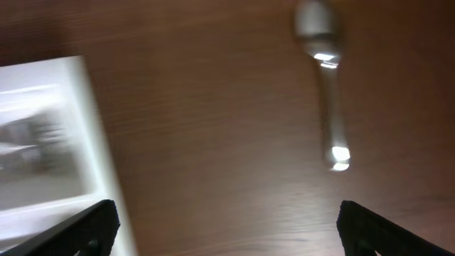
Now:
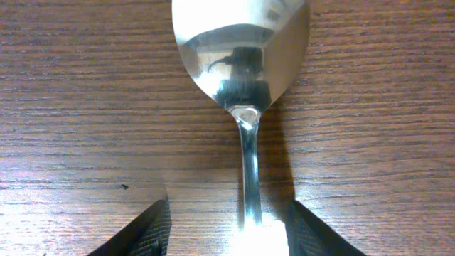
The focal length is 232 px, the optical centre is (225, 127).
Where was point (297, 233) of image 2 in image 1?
on the gripper
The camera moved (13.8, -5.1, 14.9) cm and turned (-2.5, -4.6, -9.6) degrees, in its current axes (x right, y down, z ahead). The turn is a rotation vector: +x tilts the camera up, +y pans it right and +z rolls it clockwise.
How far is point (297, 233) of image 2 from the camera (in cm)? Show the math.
Same point in image 1: it moves with the camera, so can't triangulate
Estimated depth ≈ 8.0 cm
